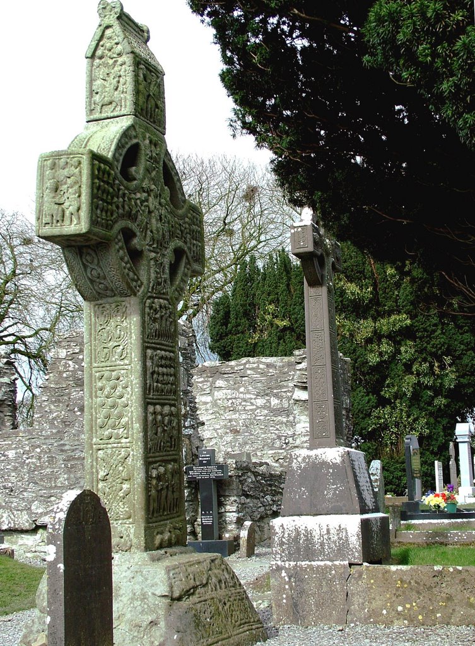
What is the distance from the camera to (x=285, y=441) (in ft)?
56.3

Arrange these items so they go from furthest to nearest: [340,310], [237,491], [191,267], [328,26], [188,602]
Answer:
1. [340,310]
2. [237,491]
3. [328,26]
4. [191,267]
5. [188,602]

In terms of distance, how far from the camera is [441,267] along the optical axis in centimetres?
952

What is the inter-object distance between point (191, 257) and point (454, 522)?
6.64 metres

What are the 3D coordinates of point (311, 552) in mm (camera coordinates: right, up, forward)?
(546, -1699, 5496)

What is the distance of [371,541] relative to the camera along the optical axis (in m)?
5.55

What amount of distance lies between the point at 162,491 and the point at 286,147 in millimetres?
5669

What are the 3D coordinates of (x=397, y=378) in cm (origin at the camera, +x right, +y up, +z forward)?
(466, -162, 2161)

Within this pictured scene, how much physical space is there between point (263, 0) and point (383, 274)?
49.6ft

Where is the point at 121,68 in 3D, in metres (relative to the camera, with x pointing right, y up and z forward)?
(-0.71, 1.57, 4.57)

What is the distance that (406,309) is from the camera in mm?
21875

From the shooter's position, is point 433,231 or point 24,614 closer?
point 24,614

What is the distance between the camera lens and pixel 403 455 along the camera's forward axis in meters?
21.2

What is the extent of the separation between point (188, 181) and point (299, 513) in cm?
2068

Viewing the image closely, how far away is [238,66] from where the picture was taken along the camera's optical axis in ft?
29.3

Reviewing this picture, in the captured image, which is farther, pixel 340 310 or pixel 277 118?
pixel 340 310

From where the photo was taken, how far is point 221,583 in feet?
14.2

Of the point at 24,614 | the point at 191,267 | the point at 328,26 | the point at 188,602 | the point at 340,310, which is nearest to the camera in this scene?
the point at 188,602

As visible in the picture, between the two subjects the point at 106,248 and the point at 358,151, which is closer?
the point at 106,248

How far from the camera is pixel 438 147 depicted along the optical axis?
315 inches

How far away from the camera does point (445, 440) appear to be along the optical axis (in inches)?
838

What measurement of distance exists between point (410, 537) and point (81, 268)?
19.6 feet

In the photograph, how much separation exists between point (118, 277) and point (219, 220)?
68.7 feet
